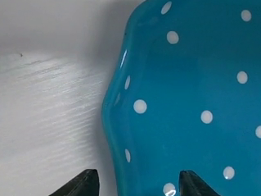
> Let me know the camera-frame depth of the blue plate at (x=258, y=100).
From where the picture was taken, the blue plate at (x=258, y=100) is about 7.6 in away.
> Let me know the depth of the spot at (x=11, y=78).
From where the picture was taken, the spot at (x=11, y=78) is about 6.6 in away.
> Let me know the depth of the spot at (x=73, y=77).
From where the picture was taken, the spot at (x=73, y=77) is about 6.9 in away.
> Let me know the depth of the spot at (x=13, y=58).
From where the picture was taken, the spot at (x=13, y=58) is about 6.7 in away.
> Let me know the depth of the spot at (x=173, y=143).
From where the picture was taken, the spot at (x=173, y=143) is about 6.9 in away.
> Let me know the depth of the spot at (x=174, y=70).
From where the picture was taken, the spot at (x=174, y=70) is about 7.1 in away.
